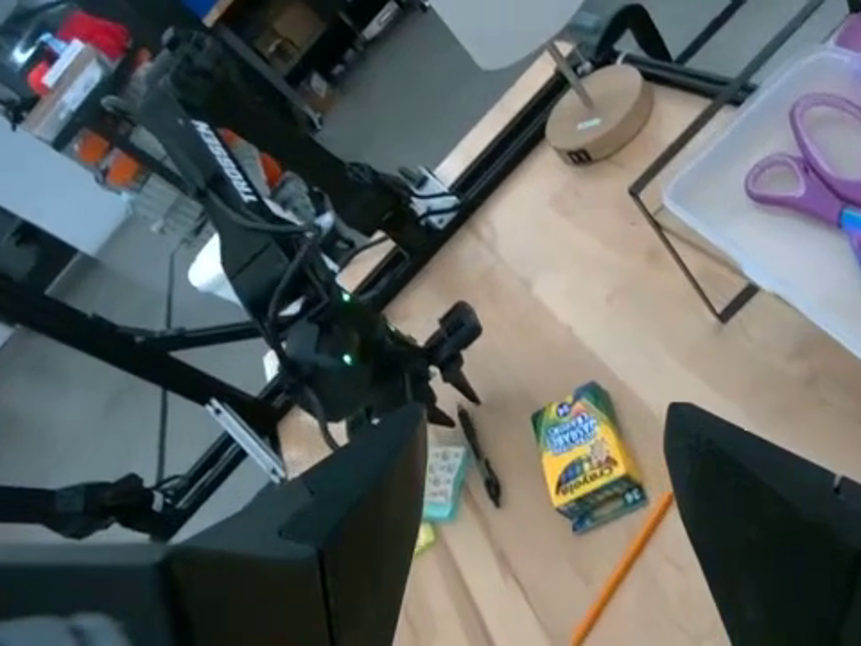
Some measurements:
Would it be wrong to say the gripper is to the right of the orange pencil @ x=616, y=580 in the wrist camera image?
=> Yes
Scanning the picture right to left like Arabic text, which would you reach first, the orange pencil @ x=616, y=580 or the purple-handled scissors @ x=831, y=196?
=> The purple-handled scissors
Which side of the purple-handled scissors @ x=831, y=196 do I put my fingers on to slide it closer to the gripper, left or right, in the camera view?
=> Right
